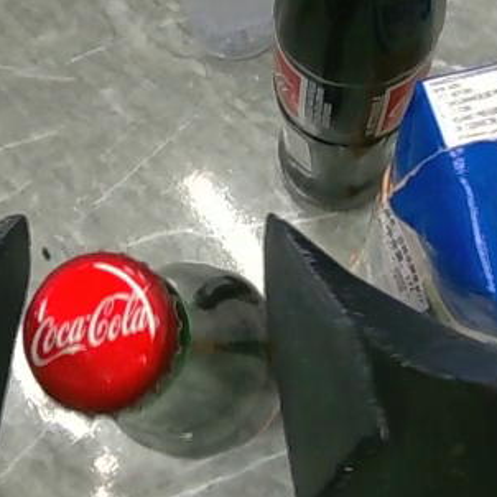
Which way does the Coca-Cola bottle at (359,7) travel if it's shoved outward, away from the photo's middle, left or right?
Right
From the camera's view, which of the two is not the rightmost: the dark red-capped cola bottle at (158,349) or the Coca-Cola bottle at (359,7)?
The dark red-capped cola bottle
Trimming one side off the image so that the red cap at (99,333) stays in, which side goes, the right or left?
Right
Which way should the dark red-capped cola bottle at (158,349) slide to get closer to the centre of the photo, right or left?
Right
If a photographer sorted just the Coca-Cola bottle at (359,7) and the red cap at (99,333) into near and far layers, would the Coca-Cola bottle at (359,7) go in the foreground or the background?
The background
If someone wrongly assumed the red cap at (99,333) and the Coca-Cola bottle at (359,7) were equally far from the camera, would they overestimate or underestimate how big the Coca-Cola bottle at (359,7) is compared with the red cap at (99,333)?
Underestimate
